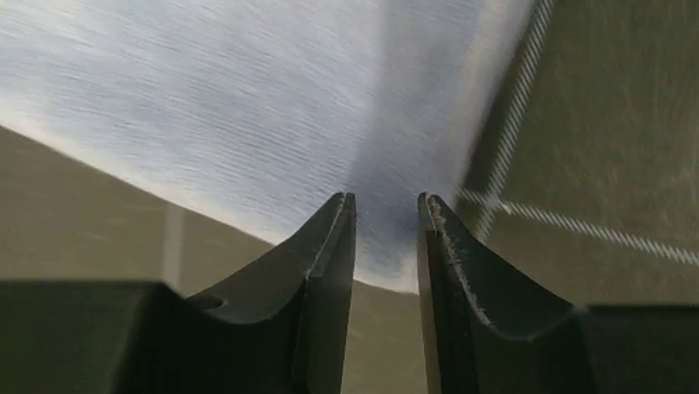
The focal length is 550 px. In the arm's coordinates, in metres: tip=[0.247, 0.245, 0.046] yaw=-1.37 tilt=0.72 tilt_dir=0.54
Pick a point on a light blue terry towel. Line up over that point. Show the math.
Light blue terry towel: at (254, 13)
Spot straight below the gripper: (407, 187)
Offset right in the image: about -0.048 m
Offset up in the image: about 0.054 m
Image right, in the arm's axes = (cos(yaw), sin(yaw)) = (cos(-1.37), sin(-1.37)) = (0.199, -0.980)
Image up, in the arm's axes = (-sin(yaw), cos(yaw)) = (0.980, 0.199)
Move = offset right * image right + offset up * image up = -0.048 * (0.199, -0.980) + 0.054 * (0.980, 0.199) = (0.043, 0.058) m
Target = tip + move = (0.247, 0.245) + (0.043, 0.058) = (0.290, 0.303) m
Distance to move = sqrt(0.043^2 + 0.058^2) = 0.072 m
Lined up to begin with (within 0.02 m)? 0.072 >= 0.02, so no
